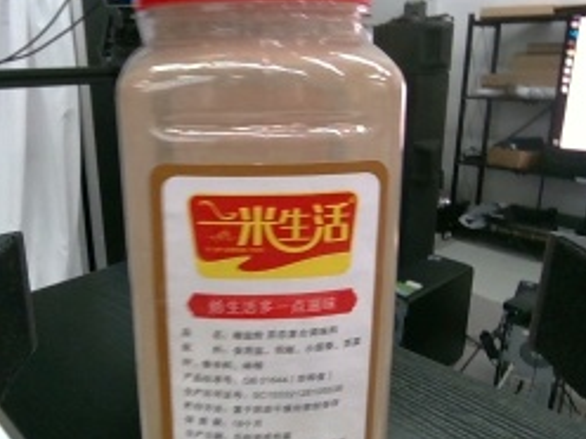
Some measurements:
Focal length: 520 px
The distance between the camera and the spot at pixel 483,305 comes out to 7.6 feet.
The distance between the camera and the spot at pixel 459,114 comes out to 9.8 feet.
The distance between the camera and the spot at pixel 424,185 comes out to 7.9 feet.
